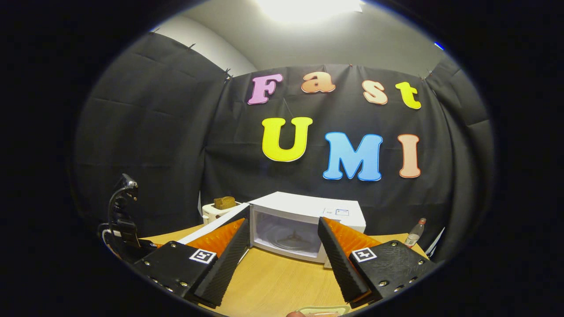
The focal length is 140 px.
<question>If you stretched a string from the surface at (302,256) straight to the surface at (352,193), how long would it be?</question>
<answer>18.6 in.</answer>
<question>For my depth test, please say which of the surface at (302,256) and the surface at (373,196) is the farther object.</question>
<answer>The surface at (373,196).</answer>
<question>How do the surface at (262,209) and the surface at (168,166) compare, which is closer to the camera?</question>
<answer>The surface at (262,209).</answer>
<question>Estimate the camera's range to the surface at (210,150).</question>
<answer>38.4 in.</answer>
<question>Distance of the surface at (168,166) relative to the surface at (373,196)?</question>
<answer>56.5 in.</answer>
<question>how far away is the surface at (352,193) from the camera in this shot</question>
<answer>27.5 in.</answer>
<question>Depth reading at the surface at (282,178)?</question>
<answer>33.6 in.</answer>
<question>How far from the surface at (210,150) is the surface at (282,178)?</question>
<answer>23.7 in.</answer>
